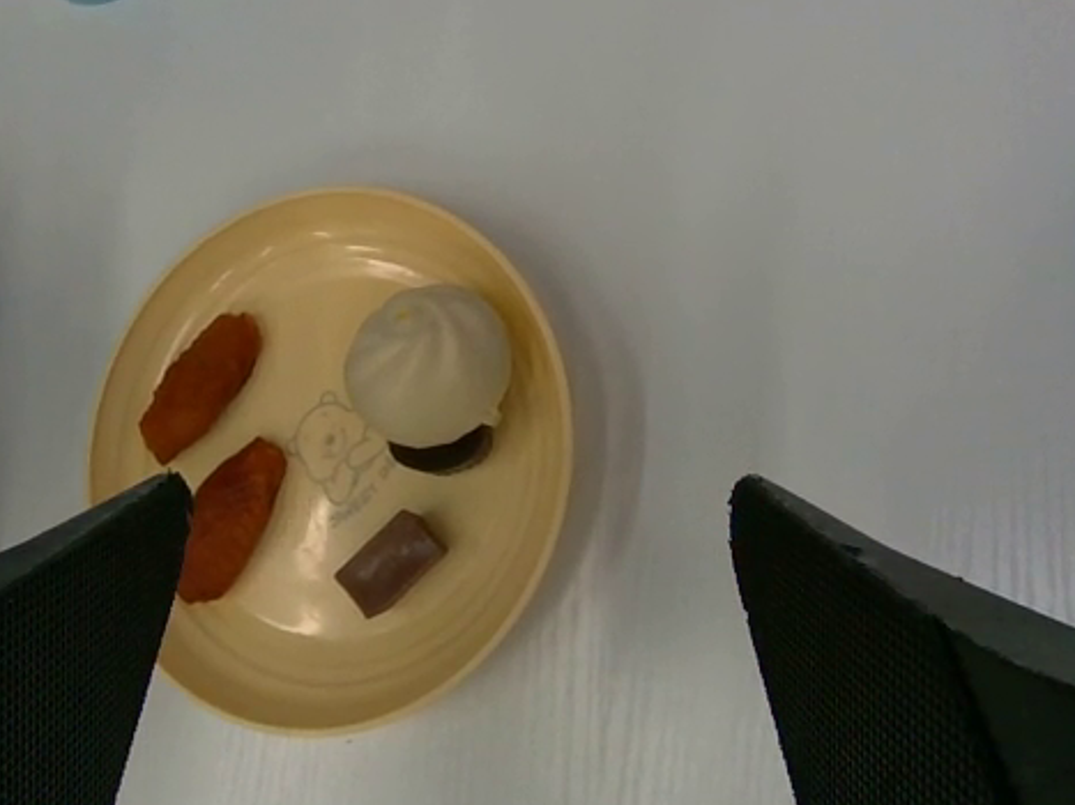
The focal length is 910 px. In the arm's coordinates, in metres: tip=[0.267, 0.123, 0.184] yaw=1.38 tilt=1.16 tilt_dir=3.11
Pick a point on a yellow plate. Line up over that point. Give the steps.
Yellow plate: pixel (291, 668)
Where the gripper would land: (632, 544)
Offset right in the image: about -0.126 m
Offset up in the image: about -0.043 m
Image right, in the arm's axes = (cos(yaw), sin(yaw)) = (cos(1.38), sin(1.38)) = (0.190, 0.982)
Image up, in the arm's axes = (-sin(yaw), cos(yaw)) = (-0.982, 0.190)
Move = offset right * image right + offset up * image up = -0.126 * (0.190, 0.982) + (-0.043) * (-0.982, 0.190) = (0.018, -0.132) m
Goal = tip + move = (0.267, 0.123) + (0.018, -0.132) = (0.285, -0.009) m
Length of the move = sqrt(0.018^2 + (-0.132)^2) = 0.133 m
Lined up before moving (within 0.02 m)? 0.133 >= 0.02, so no
